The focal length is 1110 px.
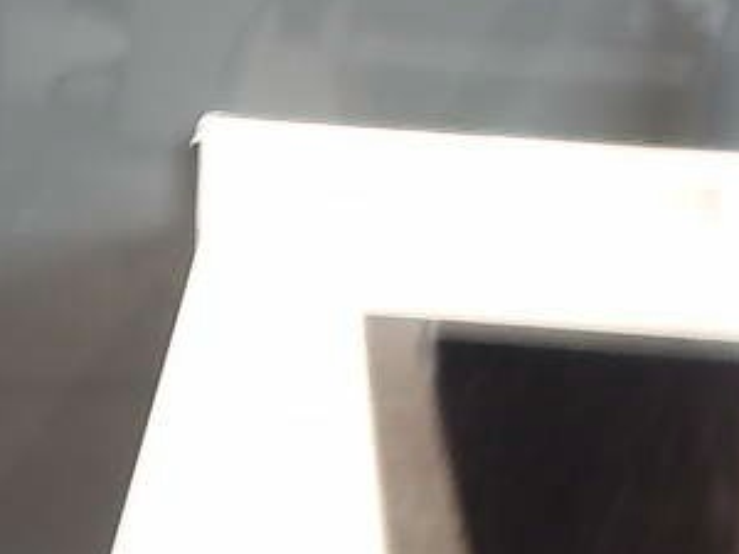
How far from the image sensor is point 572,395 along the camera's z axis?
1.638ft

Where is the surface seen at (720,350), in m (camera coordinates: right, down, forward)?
(0.154, 0.033, 0.503)

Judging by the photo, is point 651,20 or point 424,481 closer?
point 424,481

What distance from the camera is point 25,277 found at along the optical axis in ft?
2.104

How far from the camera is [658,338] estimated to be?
1.663 feet

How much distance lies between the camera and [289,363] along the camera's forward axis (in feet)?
1.477

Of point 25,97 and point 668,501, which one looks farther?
point 25,97

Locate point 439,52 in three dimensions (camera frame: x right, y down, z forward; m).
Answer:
(0.038, -0.124, 0.617)

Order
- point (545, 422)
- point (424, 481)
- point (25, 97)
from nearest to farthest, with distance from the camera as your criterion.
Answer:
point (424, 481) → point (545, 422) → point (25, 97)

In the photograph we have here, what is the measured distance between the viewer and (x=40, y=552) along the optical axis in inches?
27.86

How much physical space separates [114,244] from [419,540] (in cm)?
35.8

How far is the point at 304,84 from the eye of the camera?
0.619 m

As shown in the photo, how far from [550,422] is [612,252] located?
0.516 ft

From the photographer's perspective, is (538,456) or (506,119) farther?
(506,119)

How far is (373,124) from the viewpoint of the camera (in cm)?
63.0

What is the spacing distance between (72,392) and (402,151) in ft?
0.811

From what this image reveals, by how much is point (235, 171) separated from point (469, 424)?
213mm

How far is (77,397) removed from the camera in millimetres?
671

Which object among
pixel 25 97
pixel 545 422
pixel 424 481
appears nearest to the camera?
pixel 424 481

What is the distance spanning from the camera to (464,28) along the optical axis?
24.16 inches

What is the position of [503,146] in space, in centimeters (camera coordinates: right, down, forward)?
(7.5, -7.3, 62.7)

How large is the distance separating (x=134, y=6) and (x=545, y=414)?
0.998 ft

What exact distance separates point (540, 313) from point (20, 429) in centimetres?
33.8
